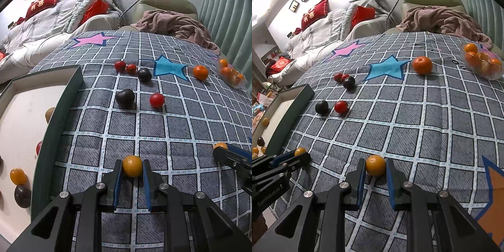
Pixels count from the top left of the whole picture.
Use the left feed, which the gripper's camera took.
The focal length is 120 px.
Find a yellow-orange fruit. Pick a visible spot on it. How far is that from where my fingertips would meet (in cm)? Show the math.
Where the fingertips would meet: at (132, 163), depth: about 13.1 cm
Yellow-orange fruit: at (132, 166), depth: about 10.9 cm
Ahead = object depth - fingertip depth = 10.9 - 13.1 = -2.2 cm
Right of the fingertips: about 0.0 cm
Down from the fingertips: about -0.3 cm
Straight-line distance = sqrt(ahead^2 + right^2 + down^2) = sqrt((-2.2)^2 + 0.0^2 + (-0.3)^2) = 2.2 cm
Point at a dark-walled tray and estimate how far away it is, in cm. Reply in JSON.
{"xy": [54, 135], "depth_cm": 11.9}
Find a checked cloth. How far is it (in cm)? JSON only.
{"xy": [189, 120], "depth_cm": 16.8}
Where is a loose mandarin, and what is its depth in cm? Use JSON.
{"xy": [200, 72], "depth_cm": 21.7}
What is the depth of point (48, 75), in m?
0.173
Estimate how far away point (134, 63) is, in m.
0.229
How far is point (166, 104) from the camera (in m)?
0.181
